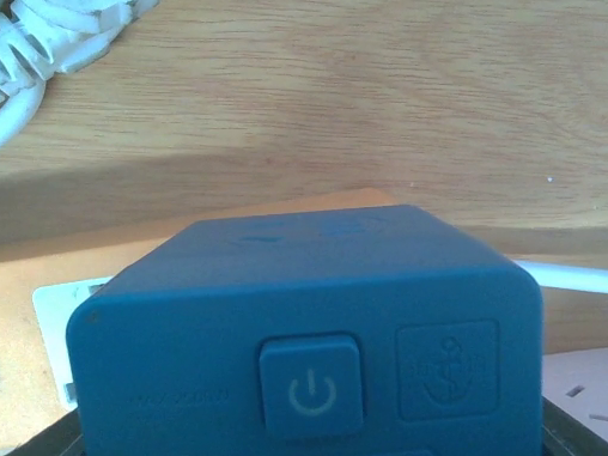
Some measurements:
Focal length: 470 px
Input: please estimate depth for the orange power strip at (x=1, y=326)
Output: 0.116 m
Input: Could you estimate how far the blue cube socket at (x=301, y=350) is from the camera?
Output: 0.059 m
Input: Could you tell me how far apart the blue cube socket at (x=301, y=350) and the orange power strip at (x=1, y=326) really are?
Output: 0.094 m
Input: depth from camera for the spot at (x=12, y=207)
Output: 0.141 m
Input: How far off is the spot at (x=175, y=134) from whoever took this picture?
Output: 0.138 m
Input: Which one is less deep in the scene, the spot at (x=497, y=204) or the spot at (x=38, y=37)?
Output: the spot at (x=38, y=37)
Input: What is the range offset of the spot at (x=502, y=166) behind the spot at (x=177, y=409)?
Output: 0.083 m
